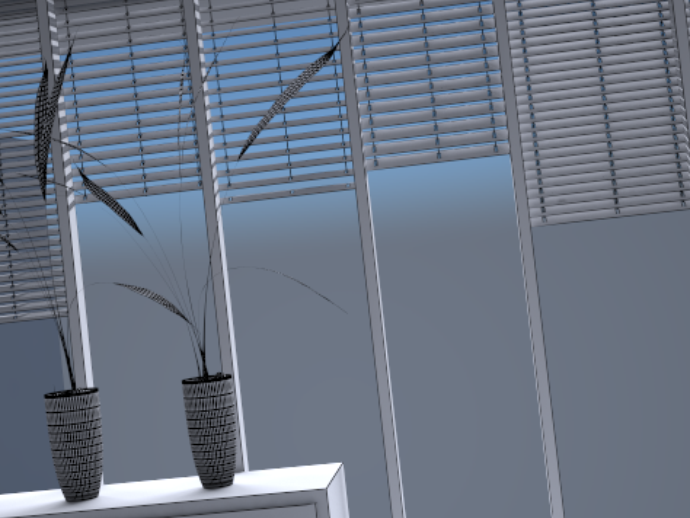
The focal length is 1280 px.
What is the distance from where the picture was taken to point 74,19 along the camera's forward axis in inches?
222

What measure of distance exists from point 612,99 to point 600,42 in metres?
0.25

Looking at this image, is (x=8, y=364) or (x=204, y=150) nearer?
(x=204, y=150)

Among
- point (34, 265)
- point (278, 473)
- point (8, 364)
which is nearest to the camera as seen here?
point (278, 473)

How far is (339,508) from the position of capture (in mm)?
5129

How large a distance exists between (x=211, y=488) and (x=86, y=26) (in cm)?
244

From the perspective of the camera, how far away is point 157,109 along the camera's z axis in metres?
5.57

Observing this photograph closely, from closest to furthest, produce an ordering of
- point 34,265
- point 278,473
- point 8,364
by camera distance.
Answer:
point 278,473 → point 34,265 → point 8,364

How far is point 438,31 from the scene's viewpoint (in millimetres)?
5454

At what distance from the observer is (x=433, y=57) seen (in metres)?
5.47

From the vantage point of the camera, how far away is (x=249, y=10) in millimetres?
6267

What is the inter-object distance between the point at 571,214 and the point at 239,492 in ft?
5.91

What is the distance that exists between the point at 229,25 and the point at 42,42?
131cm

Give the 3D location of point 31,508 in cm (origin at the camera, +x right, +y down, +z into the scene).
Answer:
(-124, 98, 510)

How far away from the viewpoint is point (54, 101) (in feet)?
16.7

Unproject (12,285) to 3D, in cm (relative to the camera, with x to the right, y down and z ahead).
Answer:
(-147, 12, 567)

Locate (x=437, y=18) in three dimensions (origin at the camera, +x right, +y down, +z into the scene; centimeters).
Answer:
(39, -103, 545)

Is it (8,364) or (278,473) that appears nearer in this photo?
(278,473)

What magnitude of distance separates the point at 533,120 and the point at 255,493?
1.94 metres

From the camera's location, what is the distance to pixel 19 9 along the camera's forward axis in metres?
5.68

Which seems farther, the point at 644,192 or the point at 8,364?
the point at 8,364

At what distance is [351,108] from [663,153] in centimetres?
132

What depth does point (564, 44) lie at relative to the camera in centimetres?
541
